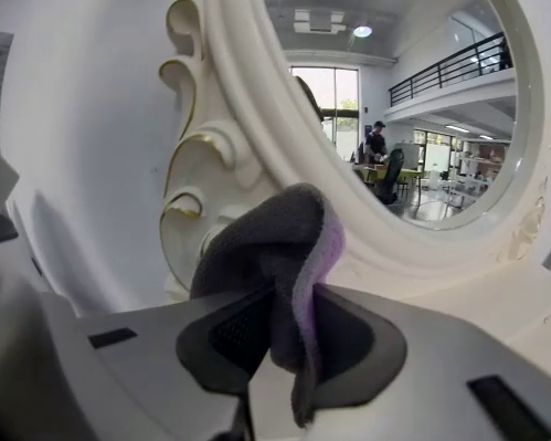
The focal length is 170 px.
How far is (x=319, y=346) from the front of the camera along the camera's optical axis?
3.68 inches

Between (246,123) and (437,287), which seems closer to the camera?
(246,123)

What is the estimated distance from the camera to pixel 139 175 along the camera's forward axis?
180 mm

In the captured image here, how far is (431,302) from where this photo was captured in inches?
5.90

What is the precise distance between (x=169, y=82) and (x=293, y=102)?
110mm

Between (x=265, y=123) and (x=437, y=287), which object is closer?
(x=265, y=123)

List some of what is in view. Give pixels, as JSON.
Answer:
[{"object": "dark grey cloth", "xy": [279, 253]}]

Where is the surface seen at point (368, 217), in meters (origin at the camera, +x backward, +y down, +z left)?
(-0.119, -0.002, -0.072)

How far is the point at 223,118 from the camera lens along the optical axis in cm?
11.2

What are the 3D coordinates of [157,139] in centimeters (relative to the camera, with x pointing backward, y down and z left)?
(-16.1, -8.9, 13.9)

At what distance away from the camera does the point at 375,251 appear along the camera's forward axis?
13.0cm

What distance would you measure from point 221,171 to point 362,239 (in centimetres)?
12.8

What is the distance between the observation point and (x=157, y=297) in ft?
0.864

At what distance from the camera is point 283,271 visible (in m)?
0.095

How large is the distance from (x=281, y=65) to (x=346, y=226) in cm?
12.6

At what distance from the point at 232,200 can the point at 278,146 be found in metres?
0.062

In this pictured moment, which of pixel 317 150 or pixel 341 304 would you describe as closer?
pixel 341 304

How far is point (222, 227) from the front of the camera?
144 mm
